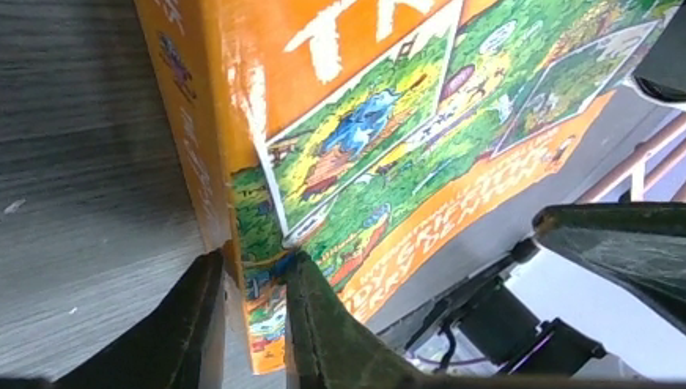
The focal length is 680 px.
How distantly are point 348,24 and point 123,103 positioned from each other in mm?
38

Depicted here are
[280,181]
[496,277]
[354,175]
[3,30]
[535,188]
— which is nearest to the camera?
[3,30]

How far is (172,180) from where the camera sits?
129mm

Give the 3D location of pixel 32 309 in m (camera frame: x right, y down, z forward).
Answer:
(-0.061, 0.023, 0.127)

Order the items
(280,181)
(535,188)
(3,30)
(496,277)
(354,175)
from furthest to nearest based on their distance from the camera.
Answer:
(496,277) → (535,188) → (354,175) → (280,181) → (3,30)

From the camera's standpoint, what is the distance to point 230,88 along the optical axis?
83 mm

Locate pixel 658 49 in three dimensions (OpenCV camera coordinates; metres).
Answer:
(0.094, -0.044, 0.217)

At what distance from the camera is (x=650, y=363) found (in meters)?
0.906

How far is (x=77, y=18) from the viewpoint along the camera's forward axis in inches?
3.25

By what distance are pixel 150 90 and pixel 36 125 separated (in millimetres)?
19

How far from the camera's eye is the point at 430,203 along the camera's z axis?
18.2 cm

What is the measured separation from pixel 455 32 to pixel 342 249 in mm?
63

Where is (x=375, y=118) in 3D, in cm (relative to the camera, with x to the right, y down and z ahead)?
(0.5, -1.3, 11.6)

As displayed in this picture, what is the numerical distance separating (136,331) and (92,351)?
3.04 inches

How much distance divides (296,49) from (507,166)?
5.34 inches

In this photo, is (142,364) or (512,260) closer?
(142,364)

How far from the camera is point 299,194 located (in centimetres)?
11.8

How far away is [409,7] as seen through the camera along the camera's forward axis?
0.313 feet

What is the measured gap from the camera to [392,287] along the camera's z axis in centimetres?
22.6

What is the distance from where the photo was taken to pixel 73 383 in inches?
3.00

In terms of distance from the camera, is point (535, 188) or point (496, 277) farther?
point (496, 277)

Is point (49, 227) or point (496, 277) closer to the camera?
point (49, 227)

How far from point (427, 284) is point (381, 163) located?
0.336 meters
